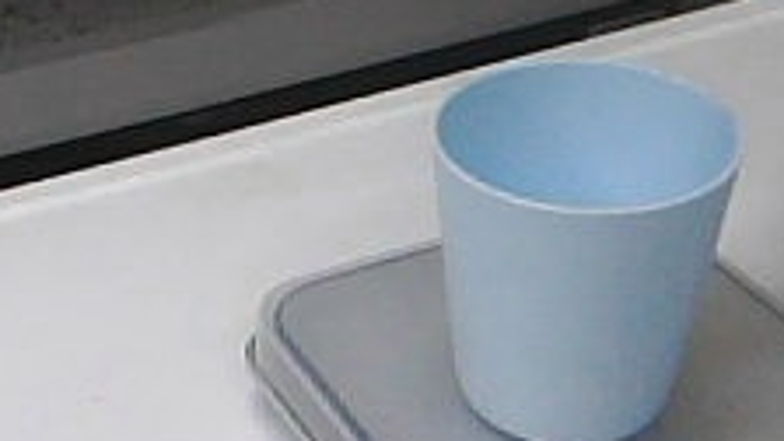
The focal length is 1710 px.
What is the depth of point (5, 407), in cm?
54.1
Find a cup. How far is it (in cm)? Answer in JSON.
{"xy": [589, 173], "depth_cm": 45.9}
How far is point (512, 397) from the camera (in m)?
0.45
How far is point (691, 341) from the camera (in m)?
0.49
